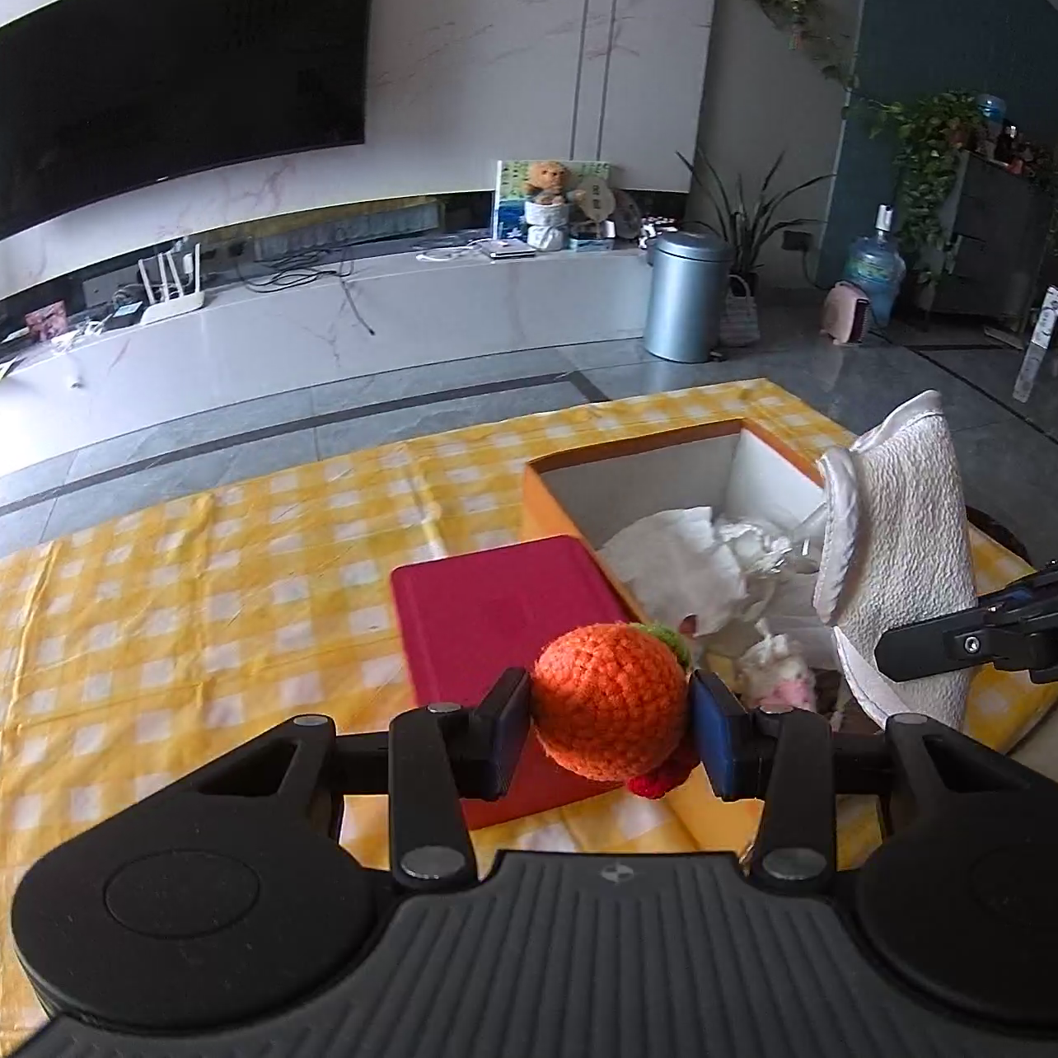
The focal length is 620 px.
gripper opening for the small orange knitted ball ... 3.3 cm
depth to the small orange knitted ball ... 12.3 cm
